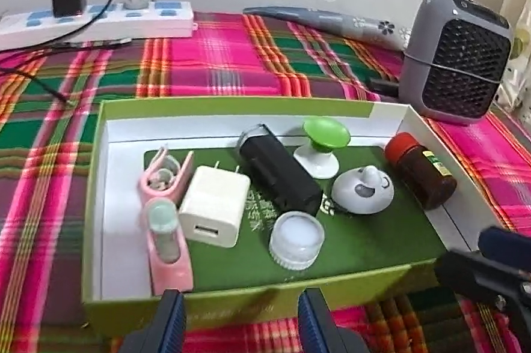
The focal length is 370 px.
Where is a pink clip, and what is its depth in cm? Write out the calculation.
Pixel: (181, 173)
Opposite edges: (141, 173), (188, 182)
Span in pixels = √((188 − 141)² + (182 − 173)²) = 48 px
Physical span ≈ 2.7 cm
Depth = focal length × physical span ÷ span in pixels = 370 × 2.7 ÷ 48 = 20.8 cm
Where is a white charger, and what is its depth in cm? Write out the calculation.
Pixel: (214, 203)
Opposite edges: (183, 199), (244, 213)
Span in pixels = √((244 − 183)² + (213 − 199)²) = 63 px
Physical span ≈ 3.3 cm
Depth = focal length × physical span ÷ span in pixels = 370 × 3.3 ÷ 63 = 19.4 cm
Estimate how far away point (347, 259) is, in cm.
20.3
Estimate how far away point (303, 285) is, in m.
0.15
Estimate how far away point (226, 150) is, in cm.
25.4
